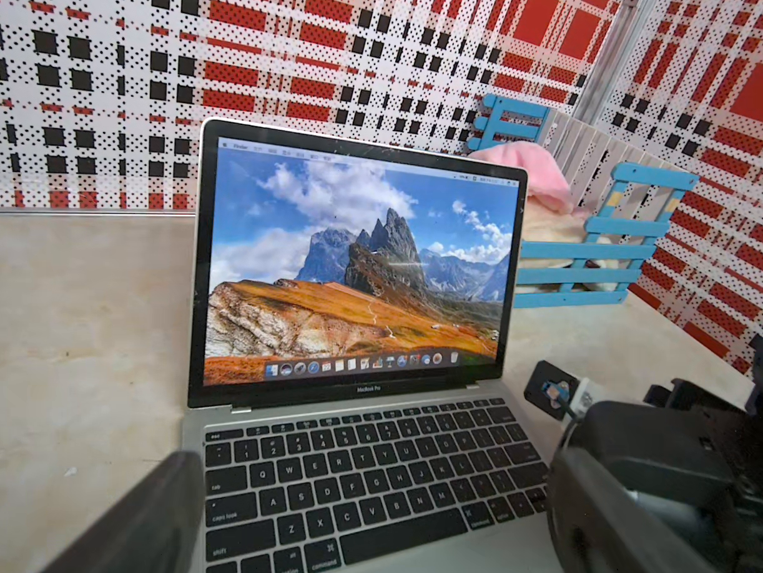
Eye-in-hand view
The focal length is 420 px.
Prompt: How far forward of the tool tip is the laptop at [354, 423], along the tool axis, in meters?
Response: 0.182 m

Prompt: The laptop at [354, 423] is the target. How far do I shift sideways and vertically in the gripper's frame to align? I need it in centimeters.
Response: 1.3 cm left, 19.7 cm down

